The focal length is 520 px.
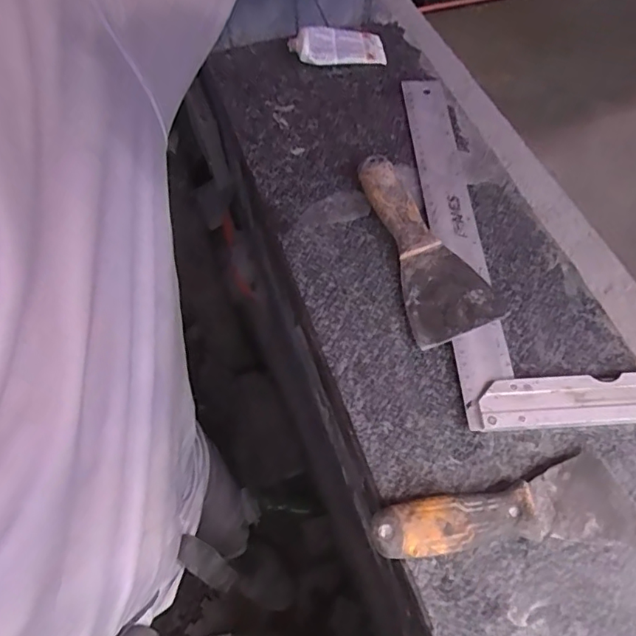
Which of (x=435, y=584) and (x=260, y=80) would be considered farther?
(x=260, y=80)

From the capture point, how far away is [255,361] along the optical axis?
1.471 meters

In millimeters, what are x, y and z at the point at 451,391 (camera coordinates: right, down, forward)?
(97, 53, 379)

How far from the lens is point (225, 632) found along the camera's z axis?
4.255ft

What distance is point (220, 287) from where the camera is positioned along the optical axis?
54.35 inches

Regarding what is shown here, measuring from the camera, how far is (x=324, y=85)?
537mm

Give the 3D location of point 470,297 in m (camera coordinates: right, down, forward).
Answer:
(0.117, -0.016, 0.403)

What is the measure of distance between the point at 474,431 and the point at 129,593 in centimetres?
29.6

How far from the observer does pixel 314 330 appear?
402mm

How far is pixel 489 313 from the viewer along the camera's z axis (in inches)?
15.59

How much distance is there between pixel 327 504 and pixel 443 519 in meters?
1.162

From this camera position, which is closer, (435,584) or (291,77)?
(435,584)

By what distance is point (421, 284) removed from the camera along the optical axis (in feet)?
1.351

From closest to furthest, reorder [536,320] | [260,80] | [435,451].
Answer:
[435,451] < [536,320] < [260,80]

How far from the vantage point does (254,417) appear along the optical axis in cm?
149.2

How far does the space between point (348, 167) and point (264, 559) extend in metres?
1.212

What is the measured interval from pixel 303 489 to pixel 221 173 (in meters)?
1.010

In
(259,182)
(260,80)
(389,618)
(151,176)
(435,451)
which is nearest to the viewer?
(151,176)

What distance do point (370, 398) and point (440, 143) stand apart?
0.861 feet

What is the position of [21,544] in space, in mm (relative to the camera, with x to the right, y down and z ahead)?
(-146, 112, 259)

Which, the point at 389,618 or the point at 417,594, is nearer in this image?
the point at 417,594

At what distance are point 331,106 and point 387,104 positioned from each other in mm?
56

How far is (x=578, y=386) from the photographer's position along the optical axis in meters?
0.368
